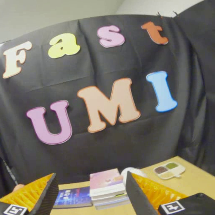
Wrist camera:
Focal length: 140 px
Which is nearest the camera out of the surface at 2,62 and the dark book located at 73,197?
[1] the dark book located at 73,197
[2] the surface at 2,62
1
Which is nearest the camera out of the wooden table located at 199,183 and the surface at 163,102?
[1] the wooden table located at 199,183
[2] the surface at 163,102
1
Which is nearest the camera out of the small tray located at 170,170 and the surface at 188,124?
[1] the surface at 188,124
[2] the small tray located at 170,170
2
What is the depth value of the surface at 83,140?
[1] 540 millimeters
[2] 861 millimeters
2
